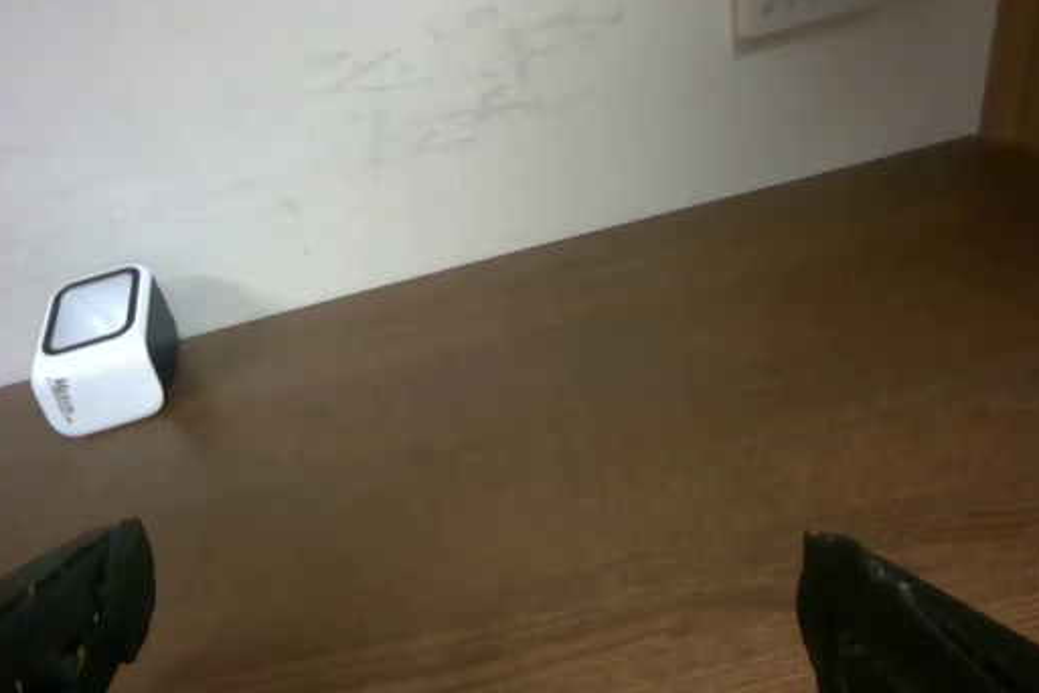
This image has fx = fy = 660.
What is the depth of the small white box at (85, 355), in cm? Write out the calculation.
Physical size ≈ 11.5 cm
Opposite edges: (34, 371), (175, 329)
Size in the image = √((175 − 34)² + (371 − 329)²) = 147 px
Depth = focal length × physical size ÷ size in the image = 660 × 11.5 ÷ 147 = 51.6 cm
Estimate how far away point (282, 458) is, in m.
0.43
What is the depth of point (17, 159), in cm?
54.9
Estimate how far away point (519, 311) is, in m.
0.53
